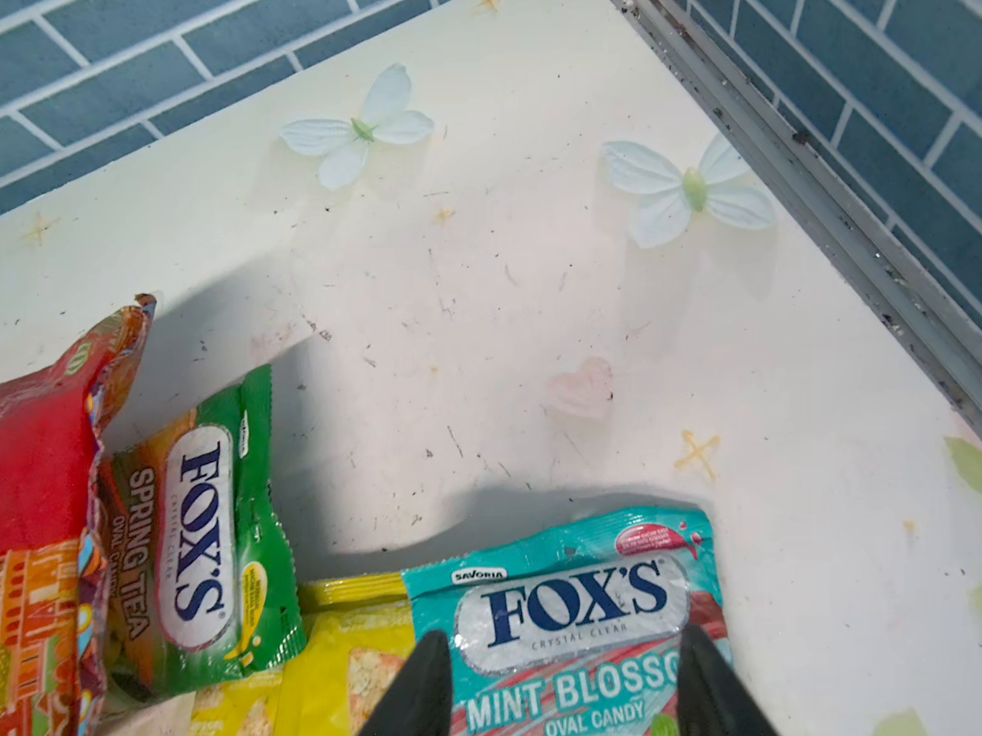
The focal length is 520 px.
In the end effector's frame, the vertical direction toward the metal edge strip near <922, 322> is down.
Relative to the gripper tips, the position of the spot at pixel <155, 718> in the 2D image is lower.
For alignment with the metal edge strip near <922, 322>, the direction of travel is right.
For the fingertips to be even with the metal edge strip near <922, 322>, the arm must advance 20.7 centimeters.
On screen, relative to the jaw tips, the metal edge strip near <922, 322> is higher.
